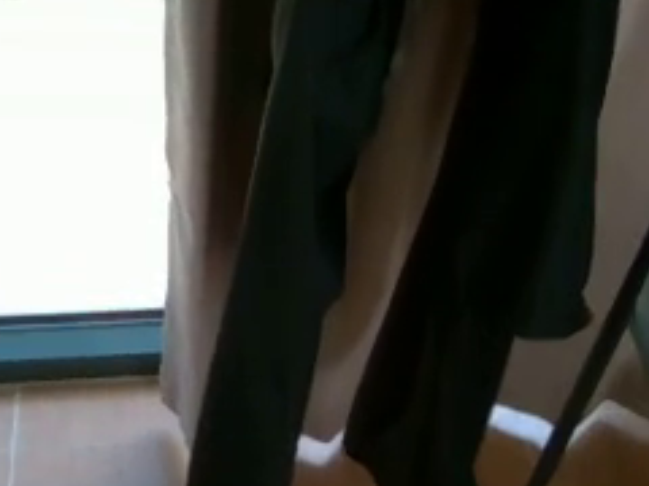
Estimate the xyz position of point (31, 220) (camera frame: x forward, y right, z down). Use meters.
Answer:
(1.399, -0.477, -0.037)

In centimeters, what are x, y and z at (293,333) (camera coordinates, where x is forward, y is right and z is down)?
(63.2, -2.4, 6.6)

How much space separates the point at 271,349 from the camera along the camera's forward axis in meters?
0.638

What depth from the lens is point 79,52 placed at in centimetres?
120.7

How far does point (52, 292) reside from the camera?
4.919ft

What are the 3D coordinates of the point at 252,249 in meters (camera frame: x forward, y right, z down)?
(0.618, -0.052, 0.006)

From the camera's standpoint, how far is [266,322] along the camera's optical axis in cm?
63.2

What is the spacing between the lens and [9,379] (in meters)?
1.476

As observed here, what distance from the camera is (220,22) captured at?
0.735m

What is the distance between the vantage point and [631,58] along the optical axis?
98.8 centimetres

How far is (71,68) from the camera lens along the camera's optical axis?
4.008ft

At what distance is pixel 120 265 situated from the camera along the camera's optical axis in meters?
1.476
